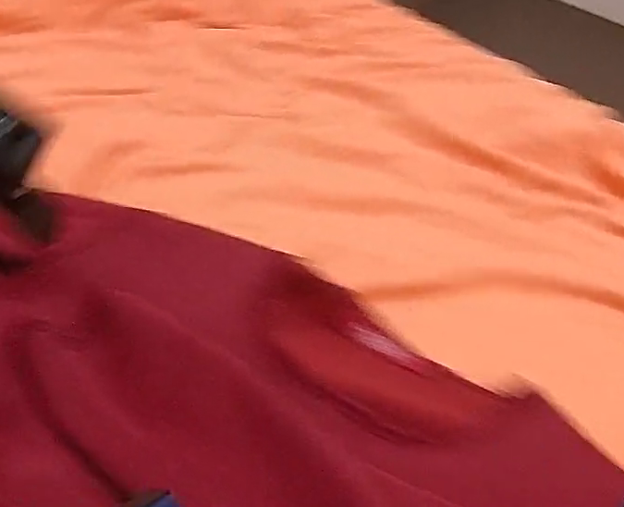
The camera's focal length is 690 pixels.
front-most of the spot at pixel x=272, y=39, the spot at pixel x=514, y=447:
spot at pixel x=514, y=447
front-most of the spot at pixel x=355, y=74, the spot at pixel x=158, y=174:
spot at pixel x=158, y=174
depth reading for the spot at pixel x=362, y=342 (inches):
15.8
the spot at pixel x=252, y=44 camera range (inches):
42.7
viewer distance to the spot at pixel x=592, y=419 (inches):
15.7
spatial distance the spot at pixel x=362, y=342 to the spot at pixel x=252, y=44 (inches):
31.5
